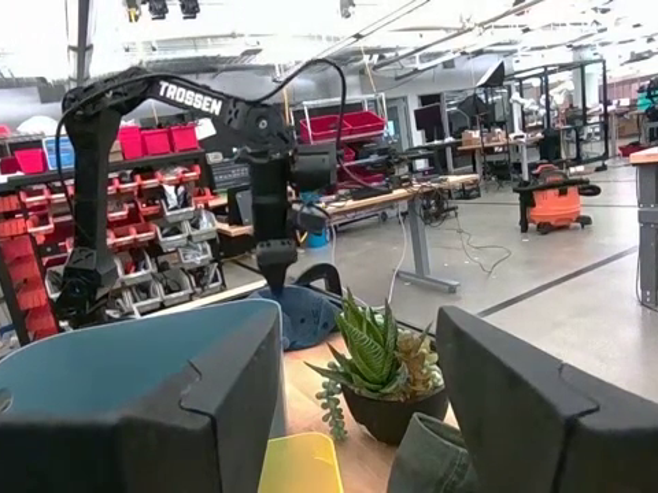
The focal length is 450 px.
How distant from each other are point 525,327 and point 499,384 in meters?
2.761

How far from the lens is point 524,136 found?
5609 mm

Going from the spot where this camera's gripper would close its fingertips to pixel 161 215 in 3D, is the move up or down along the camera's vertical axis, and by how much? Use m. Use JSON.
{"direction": "up", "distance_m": 0.188}

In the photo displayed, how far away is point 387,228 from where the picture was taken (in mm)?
5558

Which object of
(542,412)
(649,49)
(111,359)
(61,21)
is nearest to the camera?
(542,412)

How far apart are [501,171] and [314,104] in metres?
2.723

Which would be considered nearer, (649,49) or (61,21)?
(61,21)

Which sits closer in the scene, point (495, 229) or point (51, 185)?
point (51, 185)

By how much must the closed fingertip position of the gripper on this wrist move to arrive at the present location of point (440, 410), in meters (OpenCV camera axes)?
(0.089, 0.121, 0.269)

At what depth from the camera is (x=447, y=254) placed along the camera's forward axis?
4.211 meters

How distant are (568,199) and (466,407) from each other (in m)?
4.760

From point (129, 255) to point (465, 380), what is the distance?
2584 mm

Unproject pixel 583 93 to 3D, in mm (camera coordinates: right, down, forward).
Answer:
(3185, -1916, 5604)

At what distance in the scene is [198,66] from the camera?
5.562 m

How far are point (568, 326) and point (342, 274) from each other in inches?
81.09

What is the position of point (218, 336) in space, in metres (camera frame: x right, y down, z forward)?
(-0.120, 0.097, 0.471)

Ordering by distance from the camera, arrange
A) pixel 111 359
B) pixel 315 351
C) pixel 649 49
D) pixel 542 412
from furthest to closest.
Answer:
pixel 649 49, pixel 315 351, pixel 111 359, pixel 542 412

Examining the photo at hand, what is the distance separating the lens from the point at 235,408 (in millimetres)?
65

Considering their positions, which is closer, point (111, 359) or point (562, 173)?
point (111, 359)

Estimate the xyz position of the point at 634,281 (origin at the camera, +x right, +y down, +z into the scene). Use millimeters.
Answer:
(2011, 232, 2948)

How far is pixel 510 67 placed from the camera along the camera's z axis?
19.766 ft

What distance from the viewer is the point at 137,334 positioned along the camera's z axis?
46.4 centimetres

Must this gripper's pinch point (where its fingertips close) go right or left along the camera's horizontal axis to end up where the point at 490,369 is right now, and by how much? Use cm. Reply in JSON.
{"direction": "right", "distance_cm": 2.2}

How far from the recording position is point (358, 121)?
6.177 metres

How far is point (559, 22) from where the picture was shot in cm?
567.0

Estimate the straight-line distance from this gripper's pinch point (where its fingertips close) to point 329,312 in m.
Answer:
0.553

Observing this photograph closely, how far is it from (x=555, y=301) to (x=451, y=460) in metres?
2.877
